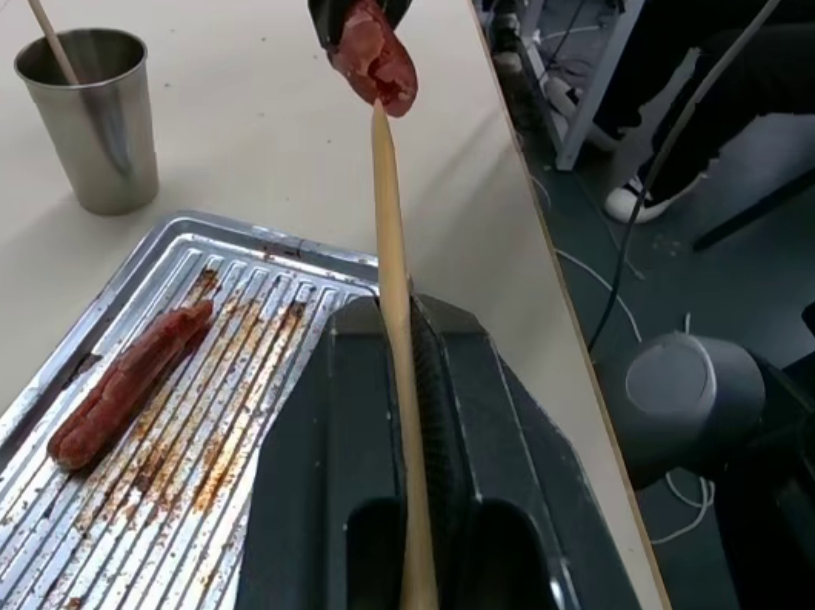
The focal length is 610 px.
What's your best estimate of how long the silver cup is?
A. 9.8 centimeters
B. 21.0 centimeters
Answer: A
What's your best estimate of how long the sausage at <123, 389> is?
A. 39.1 centimeters
B. 8.8 centimeters
C. 18.5 centimeters
Answer: B
Edge to edge, how wide is the silver cup?
A. 2.4 centimeters
B. 0.5 centimeters
C. 1.1 centimeters
D. 5.1 centimeters
Answer: D
What's the grasp width for the sausage at <123, 389>?
A. 4.0 centimeters
B. 2.0 centimeters
C. 8.0 centimeters
D. 1.0 centimeters
Answer: B
